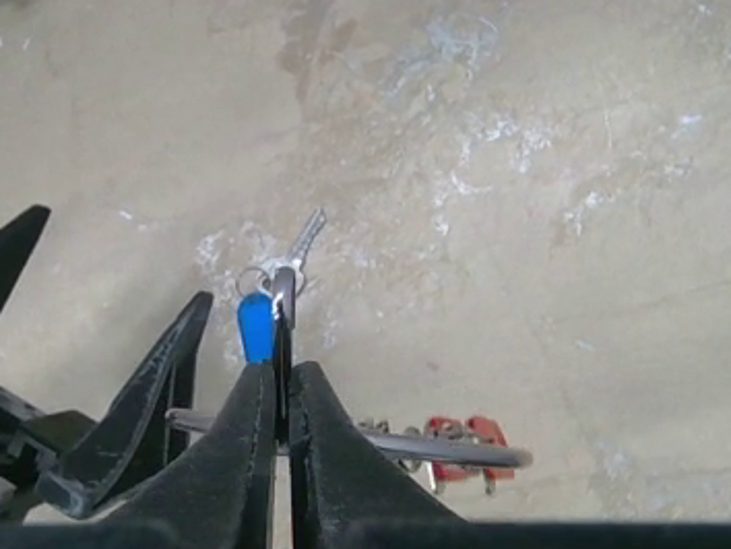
**Question:** Of pixel x=490, y=104 and pixel x=77, y=428, which has the smaller depth?
**Answer:** pixel x=77, y=428

**Question:** Pixel x=692, y=308 closer than 15 cm to the lens?
**Answer:** no

**Question:** Is pixel x=228, y=386 less than 80 cm out from the lens?
**Answer:** yes

**Question:** How far does the camera sit from pixel x=684, y=318?
**Answer:** 37.9 cm

**Question:** Let me check the distance from pixel x=490, y=104 to pixel x=684, y=318.
**Answer:** 13.9 cm

**Question:** Check whether the distance from the camera to pixel x=432, y=318 is below 74 cm.
**Answer:** yes

